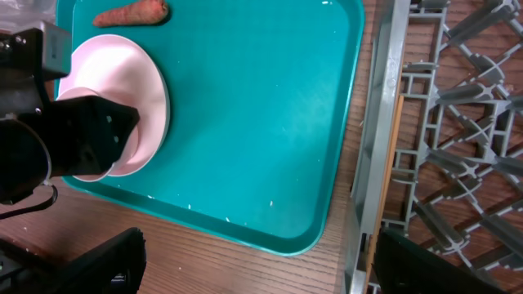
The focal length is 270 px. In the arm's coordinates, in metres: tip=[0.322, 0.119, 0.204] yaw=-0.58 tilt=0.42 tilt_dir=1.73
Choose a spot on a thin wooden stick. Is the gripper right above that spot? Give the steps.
Thin wooden stick: at (391, 155)
Spot straight below the gripper: (315, 156)
Gap right in the image: about 0.061 m
Gap up in the image: about 0.017 m
Image right, in the arm's axes = (cos(yaw), sin(yaw)) = (cos(-0.58), sin(-0.58)) = (0.836, -0.548)
Image up, in the arm's axes = (-sin(yaw), cos(yaw)) = (0.548, 0.836)
Move = gap right * image right + gap up * image up = 0.061 * (0.836, -0.548) + 0.017 * (0.548, 0.836) = (0.060, -0.019) m
Goal = tip + move = (0.322, 0.119) + (0.060, -0.019) = (0.382, 0.100) m
Distance to move = sqrt(0.060^2 + (-0.019)^2) = 0.063 m
Lined up (within 0.02 m)? 0.063 >= 0.02, so no
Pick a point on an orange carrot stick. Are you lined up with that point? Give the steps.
Orange carrot stick: at (131, 13)
Spot straight below the gripper: (315, 156)
Gap right in the image: about -0.222 m
Gap up in the image: about 0.168 m
Image right, in the arm's axes = (cos(yaw), sin(yaw)) = (cos(-0.58), sin(-0.58)) = (0.836, -0.548)
Image up, in the arm's axes = (-sin(yaw), cos(yaw)) = (0.548, 0.836)
Move = gap right * image right + gap up * image up = -0.222 * (0.836, -0.548) + 0.168 * (0.548, 0.836) = (-0.094, 0.262) m
Goal = tip + move = (0.322, 0.119) + (-0.094, 0.262) = (0.228, 0.381) m
Distance to move = sqrt((-0.094)^2 + 0.262^2) = 0.278 m
Lined up (within 0.02 m)? 0.278 >= 0.02, so no
